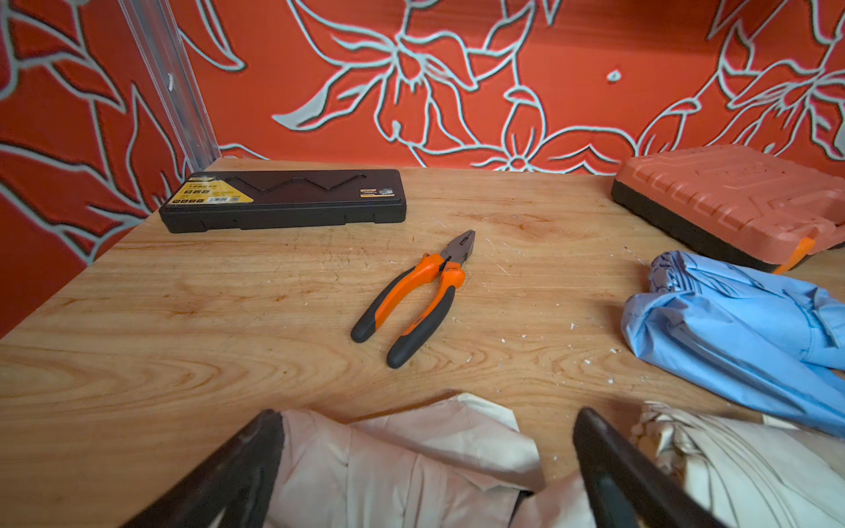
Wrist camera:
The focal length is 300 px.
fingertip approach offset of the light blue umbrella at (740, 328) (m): 0.081
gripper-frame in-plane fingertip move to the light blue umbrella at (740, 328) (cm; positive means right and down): 19.3, 3.2
